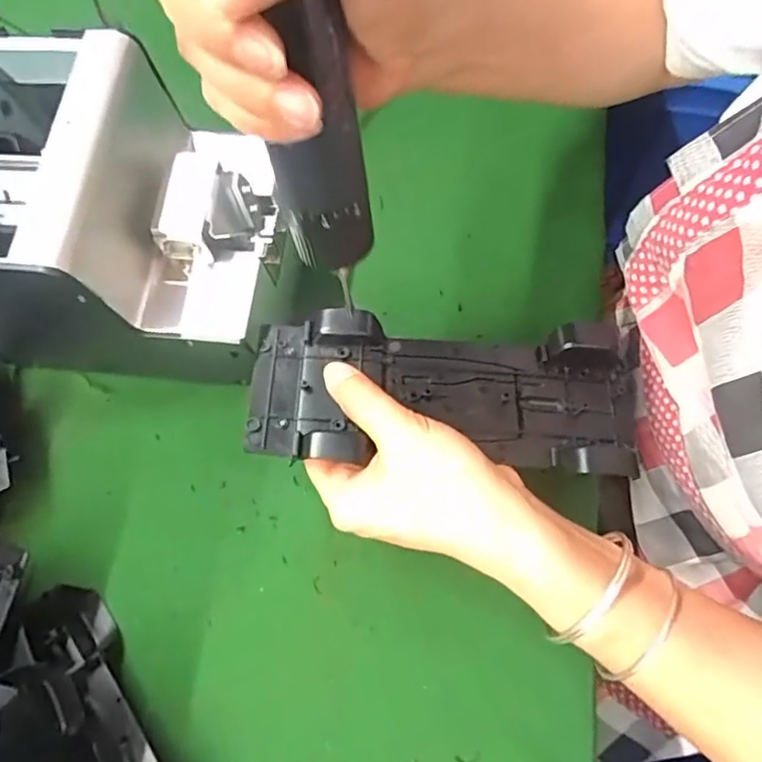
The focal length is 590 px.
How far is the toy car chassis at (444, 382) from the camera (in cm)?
29.5
